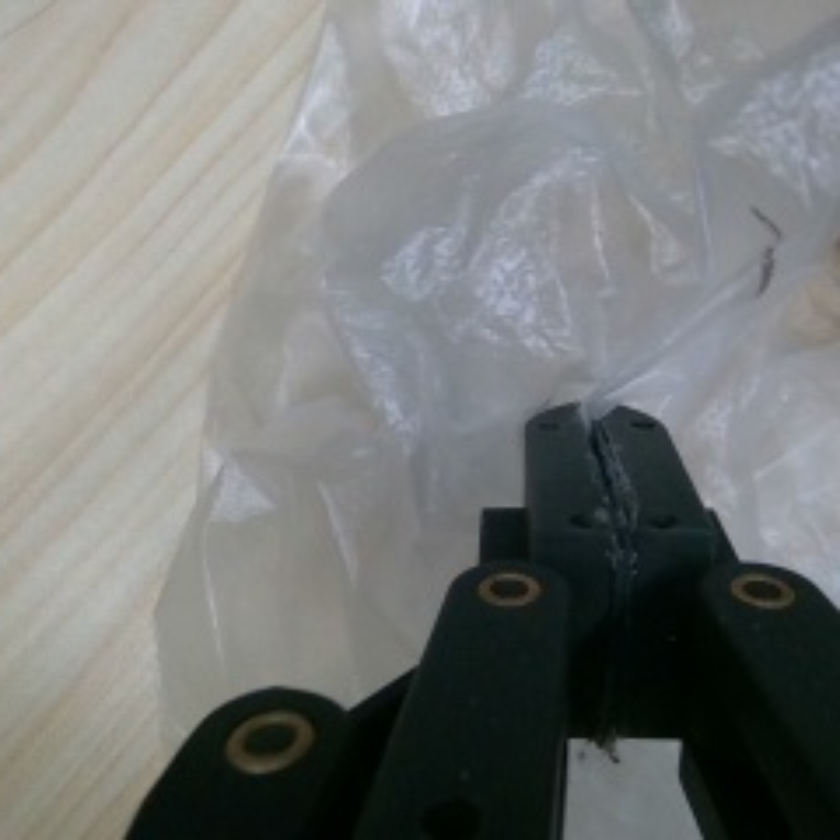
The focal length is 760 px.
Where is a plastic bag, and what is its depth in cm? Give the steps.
Position in the image: (575, 173)
Edge pixels: (250, 270), (752, 422)
Span in the image = √((752 - 250)² + (422 - 270)²) = 525 px
Physical span ≈ 9.5 cm
Distance from the camera = focal length × physical span / span in the image = 760 × 9.5 / 525 = 13.8 cm
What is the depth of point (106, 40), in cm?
15.5
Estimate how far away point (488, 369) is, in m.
0.123
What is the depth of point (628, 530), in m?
0.083
